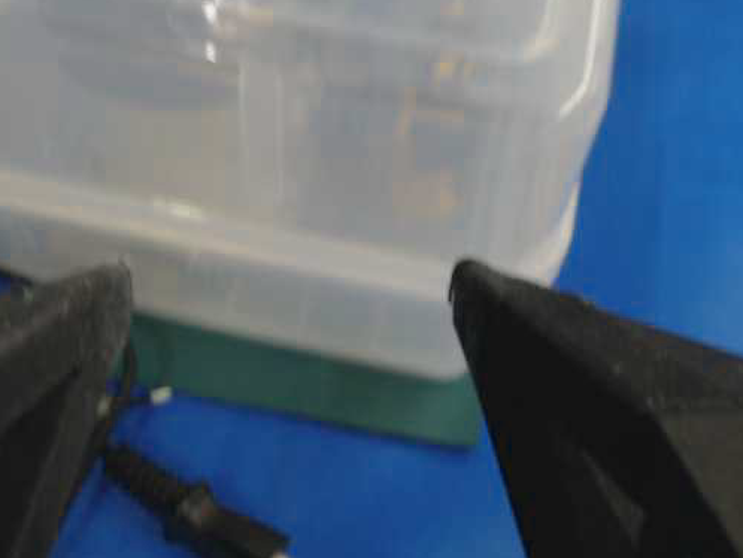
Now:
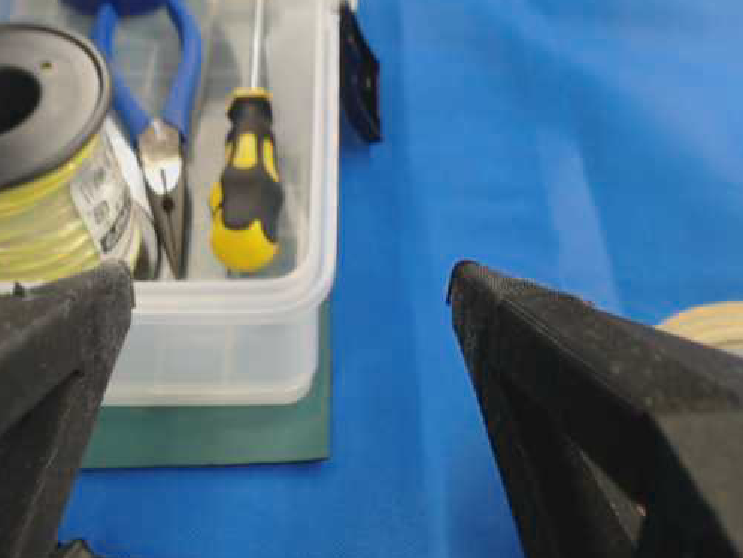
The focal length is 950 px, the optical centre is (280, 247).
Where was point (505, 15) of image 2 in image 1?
out of view
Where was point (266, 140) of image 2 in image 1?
hidden
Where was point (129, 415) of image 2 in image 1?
[265, 355]
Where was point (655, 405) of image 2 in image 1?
on the gripper
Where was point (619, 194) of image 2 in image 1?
out of view
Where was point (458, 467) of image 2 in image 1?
hidden
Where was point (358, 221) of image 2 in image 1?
hidden
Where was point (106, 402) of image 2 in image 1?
[244, 336]
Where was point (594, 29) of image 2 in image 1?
out of view
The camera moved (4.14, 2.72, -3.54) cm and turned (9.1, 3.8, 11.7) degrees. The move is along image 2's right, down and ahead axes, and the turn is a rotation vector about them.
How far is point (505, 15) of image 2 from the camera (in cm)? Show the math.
In image 1: out of view, so can't triangulate
Estimated depth ≈ 47.2 cm
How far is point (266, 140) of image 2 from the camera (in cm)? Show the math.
In image 1: hidden, so can't triangulate
Estimated depth ≈ 39.2 cm
